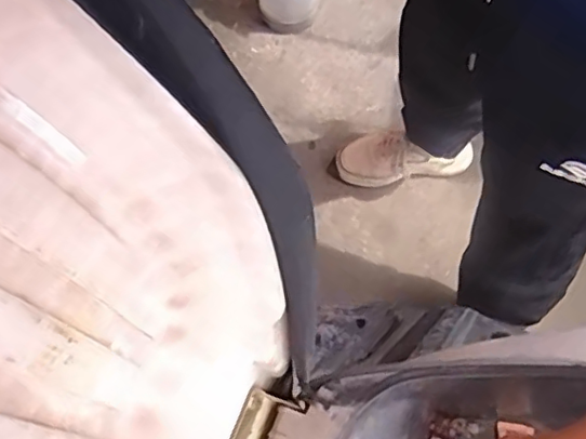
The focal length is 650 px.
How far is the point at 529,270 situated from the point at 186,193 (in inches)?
19.99

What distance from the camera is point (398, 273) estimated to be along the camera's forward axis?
1.193 metres

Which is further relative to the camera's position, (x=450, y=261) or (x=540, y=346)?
(x=450, y=261)

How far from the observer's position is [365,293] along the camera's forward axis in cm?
118.8

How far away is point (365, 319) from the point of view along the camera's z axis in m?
0.780

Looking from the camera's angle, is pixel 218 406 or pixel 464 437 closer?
pixel 218 406

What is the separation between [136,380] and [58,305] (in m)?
0.131

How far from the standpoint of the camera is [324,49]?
134.5 centimetres

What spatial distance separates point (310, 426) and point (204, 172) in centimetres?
25.2

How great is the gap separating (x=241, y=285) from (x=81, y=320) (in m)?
0.105

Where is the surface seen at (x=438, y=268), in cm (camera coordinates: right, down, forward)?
(26.7, 9.0, 117.9)

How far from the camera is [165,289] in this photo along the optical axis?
0.437 meters

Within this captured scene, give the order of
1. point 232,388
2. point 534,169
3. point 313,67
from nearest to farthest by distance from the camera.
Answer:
1. point 232,388
2. point 534,169
3. point 313,67

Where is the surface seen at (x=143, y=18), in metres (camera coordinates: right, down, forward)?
(-0.068, -0.091, 0.296)

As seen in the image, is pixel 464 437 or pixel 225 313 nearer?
pixel 225 313

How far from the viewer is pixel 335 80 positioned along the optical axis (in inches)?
52.07

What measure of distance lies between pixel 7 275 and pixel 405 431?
1.220 ft

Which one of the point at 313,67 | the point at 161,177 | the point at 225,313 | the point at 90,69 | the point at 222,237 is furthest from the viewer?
the point at 313,67

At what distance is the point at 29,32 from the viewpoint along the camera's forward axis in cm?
28.7

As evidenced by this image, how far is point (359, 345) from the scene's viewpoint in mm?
775

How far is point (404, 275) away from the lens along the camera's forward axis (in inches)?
46.80

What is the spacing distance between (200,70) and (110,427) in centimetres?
26.1

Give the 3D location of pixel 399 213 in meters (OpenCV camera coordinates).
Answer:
(0.202, -0.012, 1.217)
